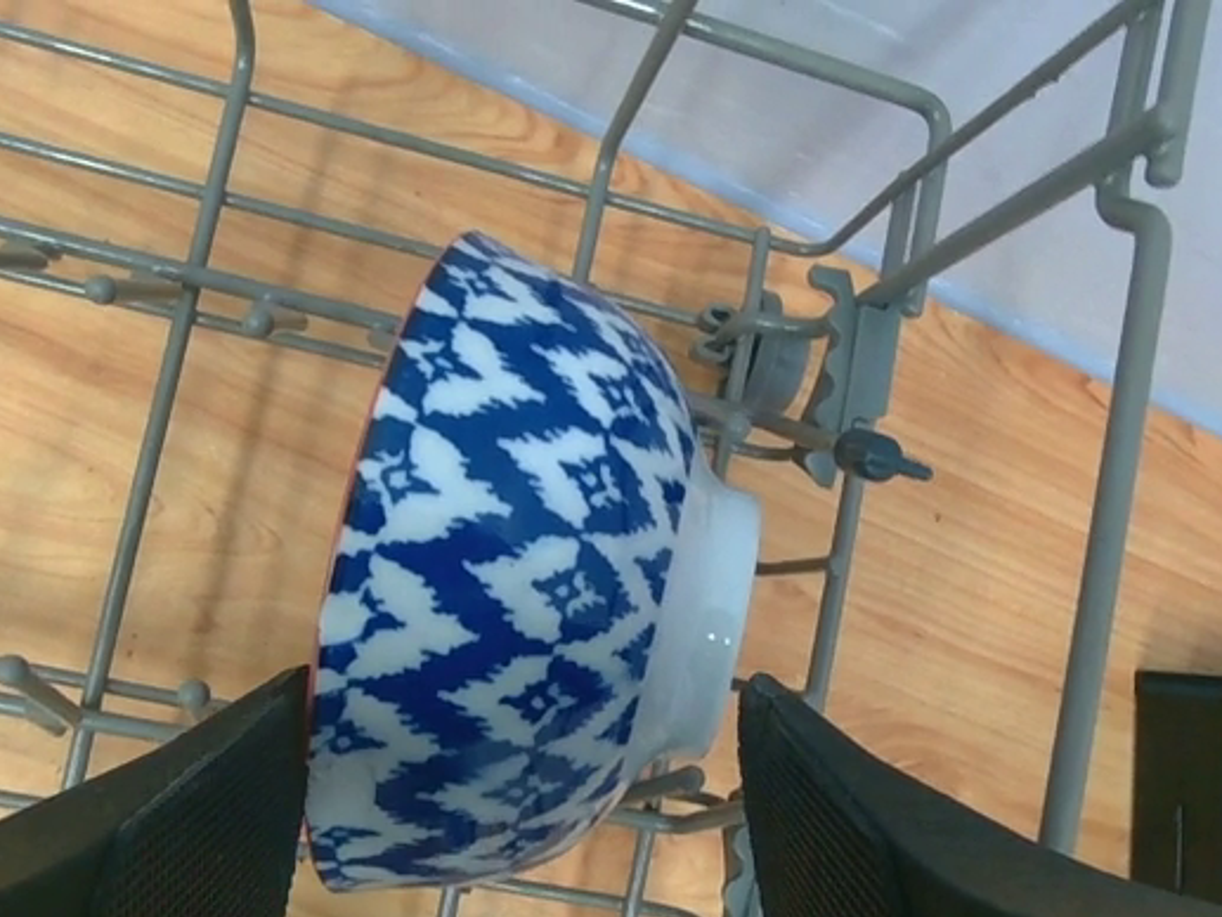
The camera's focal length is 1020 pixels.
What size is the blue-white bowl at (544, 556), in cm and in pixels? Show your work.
True span: about 8.9 cm
Opposite edges: (471, 880), (607, 300)
Span in pixels = sqrt((607 - 471)^2 + (880 - 300)^2) = 596 px
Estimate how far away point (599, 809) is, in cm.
15.6
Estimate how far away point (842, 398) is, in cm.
21.4
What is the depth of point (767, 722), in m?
0.129
